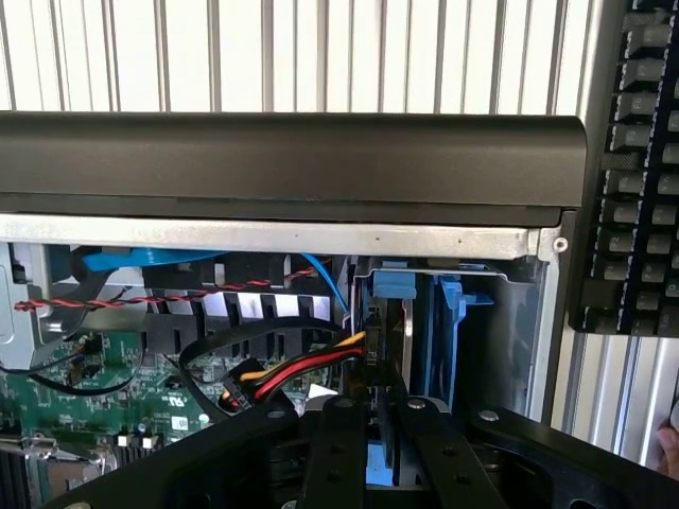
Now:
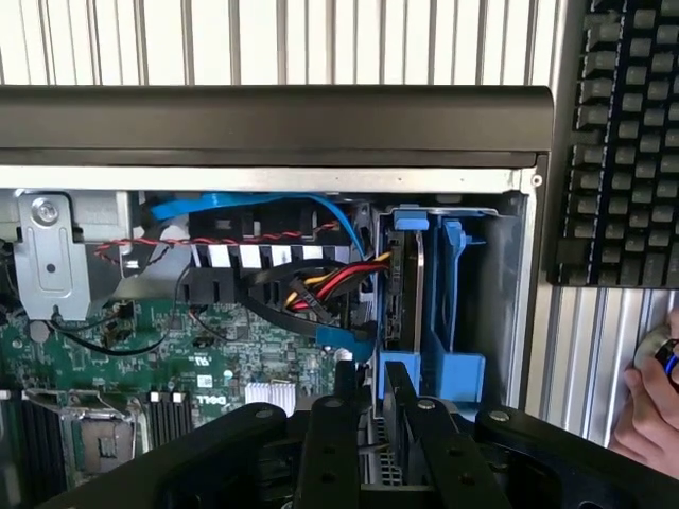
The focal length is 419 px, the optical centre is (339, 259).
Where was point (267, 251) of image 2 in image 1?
[234, 299]
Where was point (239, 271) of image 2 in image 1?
[203, 319]
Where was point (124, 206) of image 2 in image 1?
[41, 262]
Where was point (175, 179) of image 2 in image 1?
[96, 232]
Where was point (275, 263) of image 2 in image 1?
[244, 313]
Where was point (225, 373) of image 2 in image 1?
[200, 417]
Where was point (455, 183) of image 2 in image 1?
[453, 246]
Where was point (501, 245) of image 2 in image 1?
[512, 307]
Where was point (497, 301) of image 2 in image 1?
[505, 376]
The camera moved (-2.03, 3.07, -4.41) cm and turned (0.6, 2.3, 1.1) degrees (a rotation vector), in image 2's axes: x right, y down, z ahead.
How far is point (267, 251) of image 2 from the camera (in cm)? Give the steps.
In image 1: (234, 299)
Lens distortion: small
With the camera's turn undone = (234, 299) rotated by (-0.6, -2.3, -1.1) degrees = (217, 306)
Shift in y = 306 − 251 = 55 px
Pixels from centre = 306 − 259 = 47 px
Depth = (focal length × move down − pixels from centre × move ahead) / shift = (419 × 3.07 − 47 × (-4.41)) / 55 = (1286.33 − (-207.27)) / 55 = 1493.6 / 55 = 27.2 cm
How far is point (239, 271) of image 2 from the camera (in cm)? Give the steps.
In image 1: (203, 319)
Lens distortion: small
With the camera's turn undone = (203, 319) rotated by (-0.6, -2.3, -1.1) degrees = (185, 327)
Shift in y = 327 − 271 = 56 px
Pixels from centre = 327 − 259 = 68 px
Depth = (focal length × move down − pixels from centre × move ahead) / shift = (419 × 3.07 − 68 × (-4.41)) / 56 = (1286.33 − (-299.88)) / 56 = 1586.21 / 56 = 28.3 cm
